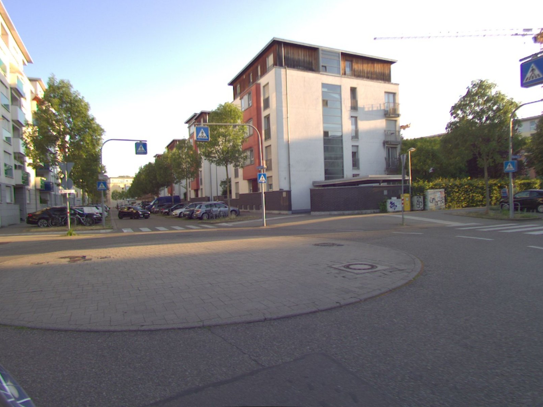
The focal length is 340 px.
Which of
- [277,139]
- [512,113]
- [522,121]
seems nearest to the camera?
[512,113]

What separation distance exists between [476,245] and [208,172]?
149 feet

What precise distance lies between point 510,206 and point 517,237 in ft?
39.5

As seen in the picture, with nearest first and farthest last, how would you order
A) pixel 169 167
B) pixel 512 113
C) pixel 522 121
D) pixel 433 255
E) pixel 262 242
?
pixel 433 255 → pixel 262 242 → pixel 512 113 → pixel 522 121 → pixel 169 167

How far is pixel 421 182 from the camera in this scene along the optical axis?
3159cm

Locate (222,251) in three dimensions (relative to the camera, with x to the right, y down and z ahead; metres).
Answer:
(-1.41, 1.34, 9.67)

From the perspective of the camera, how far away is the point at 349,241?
1137 cm

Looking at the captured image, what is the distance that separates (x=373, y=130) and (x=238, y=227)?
1965 centimetres

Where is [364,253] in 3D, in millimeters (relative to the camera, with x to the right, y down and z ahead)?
(2328, 1223, 8540)

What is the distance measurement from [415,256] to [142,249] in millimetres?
7877

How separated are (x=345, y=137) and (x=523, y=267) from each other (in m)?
27.1

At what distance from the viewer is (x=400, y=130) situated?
35.7 meters

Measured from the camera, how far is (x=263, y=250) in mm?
9655

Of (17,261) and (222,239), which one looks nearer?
(17,261)

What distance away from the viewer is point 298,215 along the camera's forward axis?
26.3 meters

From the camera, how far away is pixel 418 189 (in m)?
25.5

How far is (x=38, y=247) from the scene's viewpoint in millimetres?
12911

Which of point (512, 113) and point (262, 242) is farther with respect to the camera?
point (512, 113)

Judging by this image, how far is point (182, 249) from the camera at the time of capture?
10.3 m

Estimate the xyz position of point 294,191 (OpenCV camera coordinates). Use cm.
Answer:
(204, -105, 3005)

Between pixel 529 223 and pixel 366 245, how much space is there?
11.1 meters

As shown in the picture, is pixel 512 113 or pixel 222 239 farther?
pixel 512 113

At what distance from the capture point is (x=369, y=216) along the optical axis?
22213mm
